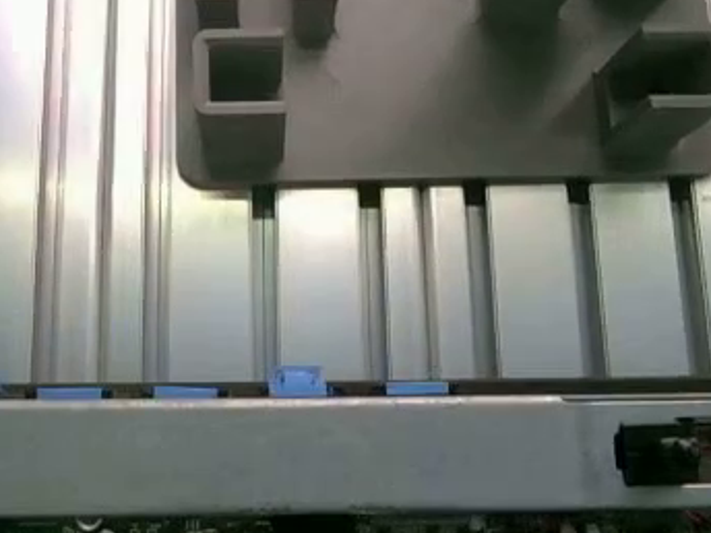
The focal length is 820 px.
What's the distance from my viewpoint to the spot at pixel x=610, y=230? 318 mm
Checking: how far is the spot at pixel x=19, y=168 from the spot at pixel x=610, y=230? 223 mm
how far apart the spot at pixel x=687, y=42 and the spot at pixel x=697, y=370 117 mm
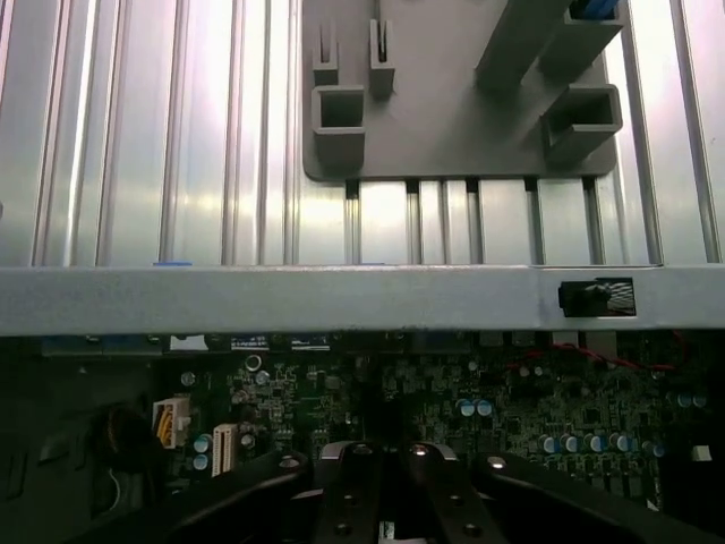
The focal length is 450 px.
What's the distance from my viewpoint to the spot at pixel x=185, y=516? 79 mm
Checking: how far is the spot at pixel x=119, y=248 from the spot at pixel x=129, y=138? 75 mm
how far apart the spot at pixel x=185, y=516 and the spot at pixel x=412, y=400 185 mm
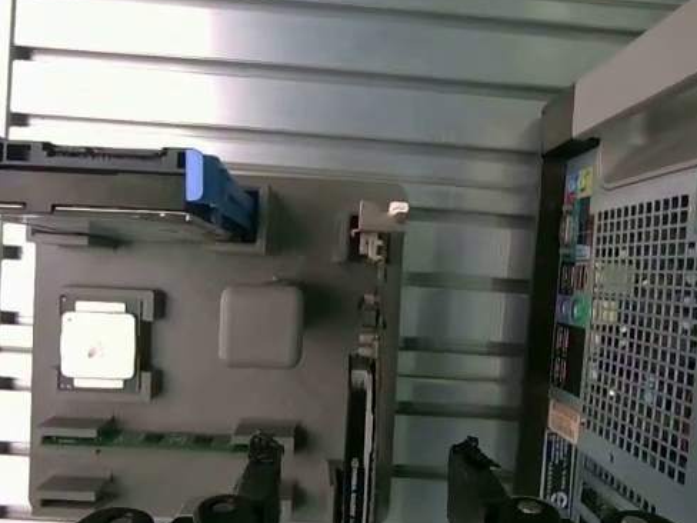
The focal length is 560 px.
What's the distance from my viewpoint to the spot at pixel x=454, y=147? 350 mm
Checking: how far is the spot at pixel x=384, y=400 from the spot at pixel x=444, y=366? 44 mm
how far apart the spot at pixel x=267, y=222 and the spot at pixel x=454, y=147 128 mm
